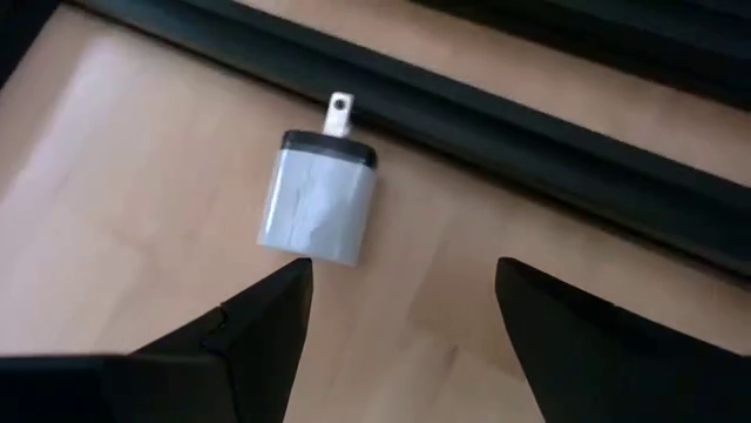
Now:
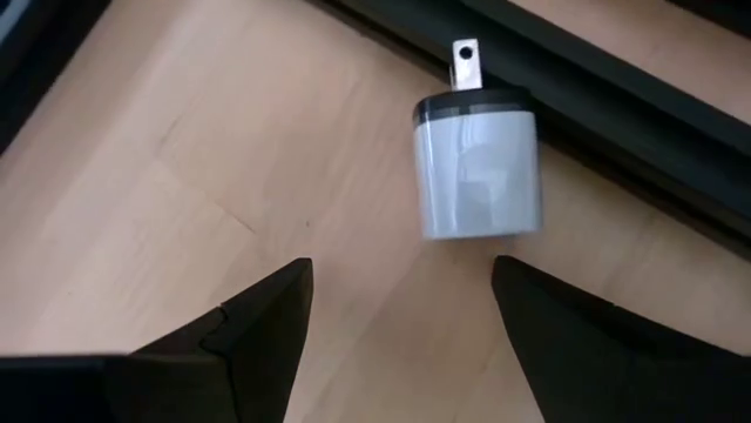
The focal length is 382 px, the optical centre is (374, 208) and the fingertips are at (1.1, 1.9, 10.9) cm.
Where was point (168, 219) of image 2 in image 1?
[68, 251]
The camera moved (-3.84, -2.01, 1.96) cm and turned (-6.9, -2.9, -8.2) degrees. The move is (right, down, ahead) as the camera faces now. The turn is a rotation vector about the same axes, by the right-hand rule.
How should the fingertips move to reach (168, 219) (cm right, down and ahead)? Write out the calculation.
In image 1: (68, 251)
Lens distortion: small
With the camera's turn undone = (68, 251) rotated by (6.9, 2.9, 8.2) degrees = (99, 163)
Parallax in x = 99 - 168 = -69 px
Pixels from centre = 99 - 374 = -275 px
Depth = (focal length · move right - pixels from centre · move ahead) / parallax = (382 · (-3.84) - (-275) · 1.96) / (-69) = (-1466.88 - (-539)) / (-69) = -927.88 / (-69) = 13.4 cm
Right of the camera = (x - centre x) · depth / focal length = (168 - 374) · 13.4 / 382 = -7.2 cm
Down from the camera = (y - centre y) · depth / focal length = (219 - 208) · 13.4 / 382 = 0.4 cm
From the fingertips = (right, down, depth) - fingertips = (-7.2, 0.4, 13.4) - (1.1, 1.9, 10.9) = (-8.3, -1.5, 2.5) cm
Is that point where the fingertips would close? no
